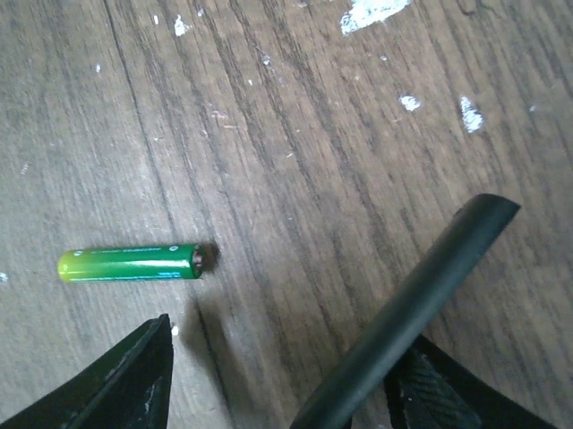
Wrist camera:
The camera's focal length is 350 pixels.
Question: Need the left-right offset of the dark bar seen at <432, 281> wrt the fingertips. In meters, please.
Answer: right by 0.029

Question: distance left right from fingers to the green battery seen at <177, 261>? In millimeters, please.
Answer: left by 32

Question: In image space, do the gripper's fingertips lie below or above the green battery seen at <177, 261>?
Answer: below

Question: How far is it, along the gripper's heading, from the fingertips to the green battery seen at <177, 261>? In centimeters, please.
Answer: 1.1

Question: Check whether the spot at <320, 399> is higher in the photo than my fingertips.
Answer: no

